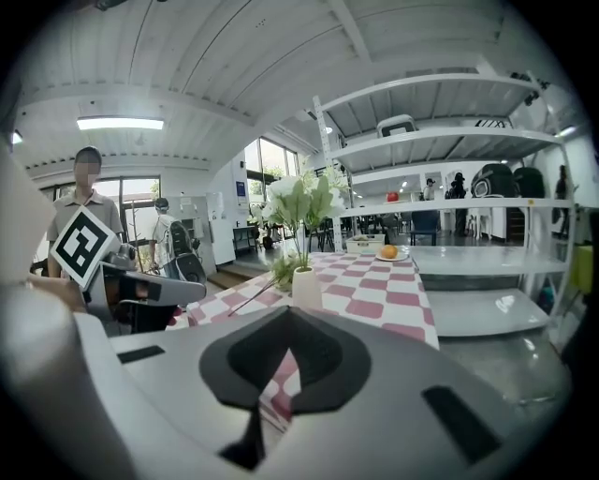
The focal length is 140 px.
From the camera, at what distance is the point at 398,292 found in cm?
32.1

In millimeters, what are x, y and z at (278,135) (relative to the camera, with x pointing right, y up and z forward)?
(-571, 3951, 4662)

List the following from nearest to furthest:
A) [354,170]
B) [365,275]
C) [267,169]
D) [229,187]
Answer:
[365,275]
[354,170]
[229,187]
[267,169]

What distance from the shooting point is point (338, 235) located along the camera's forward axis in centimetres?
97.9

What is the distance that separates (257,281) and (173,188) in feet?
10.772

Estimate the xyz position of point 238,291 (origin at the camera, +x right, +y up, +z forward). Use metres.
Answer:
(-0.200, -0.188, 0.478)

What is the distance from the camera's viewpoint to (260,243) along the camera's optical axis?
165.14 inches

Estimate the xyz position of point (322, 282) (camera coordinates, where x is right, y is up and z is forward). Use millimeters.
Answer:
(102, -152, 479)

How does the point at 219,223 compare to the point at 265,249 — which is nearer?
the point at 219,223

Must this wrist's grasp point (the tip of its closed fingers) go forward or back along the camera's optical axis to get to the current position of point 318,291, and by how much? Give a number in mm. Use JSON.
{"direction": "forward", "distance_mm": 139}

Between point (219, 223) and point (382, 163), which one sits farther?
point (219, 223)

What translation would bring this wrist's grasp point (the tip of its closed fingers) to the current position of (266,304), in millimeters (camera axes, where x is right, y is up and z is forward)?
(-70, -131, 272)

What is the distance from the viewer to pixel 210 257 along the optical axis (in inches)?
112.05

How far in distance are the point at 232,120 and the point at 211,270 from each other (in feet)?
9.572

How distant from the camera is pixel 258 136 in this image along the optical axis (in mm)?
2098

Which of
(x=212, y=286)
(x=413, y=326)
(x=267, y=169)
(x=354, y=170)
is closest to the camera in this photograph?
(x=413, y=326)

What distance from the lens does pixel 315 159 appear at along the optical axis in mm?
6437

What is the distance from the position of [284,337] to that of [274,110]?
258.7 cm

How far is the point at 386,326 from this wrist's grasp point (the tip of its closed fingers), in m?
0.246

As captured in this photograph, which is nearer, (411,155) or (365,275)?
(365,275)

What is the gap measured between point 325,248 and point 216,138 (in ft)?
10.599

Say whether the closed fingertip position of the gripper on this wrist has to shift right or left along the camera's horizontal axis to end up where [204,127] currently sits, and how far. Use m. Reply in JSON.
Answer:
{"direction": "left", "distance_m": 1.537}

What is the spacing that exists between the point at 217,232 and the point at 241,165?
2.163 meters

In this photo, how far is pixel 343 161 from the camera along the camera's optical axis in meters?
1.009

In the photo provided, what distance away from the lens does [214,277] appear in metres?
2.623

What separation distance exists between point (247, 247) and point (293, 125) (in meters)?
4.778

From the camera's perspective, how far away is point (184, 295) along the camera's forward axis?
0.143 m
